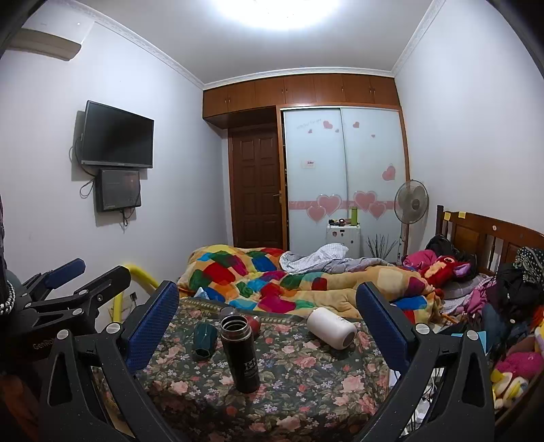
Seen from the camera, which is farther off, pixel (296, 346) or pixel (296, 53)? pixel (296, 53)
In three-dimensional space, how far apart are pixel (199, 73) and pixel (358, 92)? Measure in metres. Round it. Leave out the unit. 2.0
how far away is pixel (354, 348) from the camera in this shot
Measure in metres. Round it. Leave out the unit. 0.5
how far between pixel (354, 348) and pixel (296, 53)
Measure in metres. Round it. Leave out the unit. 2.5
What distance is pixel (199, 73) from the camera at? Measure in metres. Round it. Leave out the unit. 2.0
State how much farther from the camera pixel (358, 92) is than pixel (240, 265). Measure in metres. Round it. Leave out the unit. 0.7
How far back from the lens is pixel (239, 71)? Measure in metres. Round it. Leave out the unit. 2.1
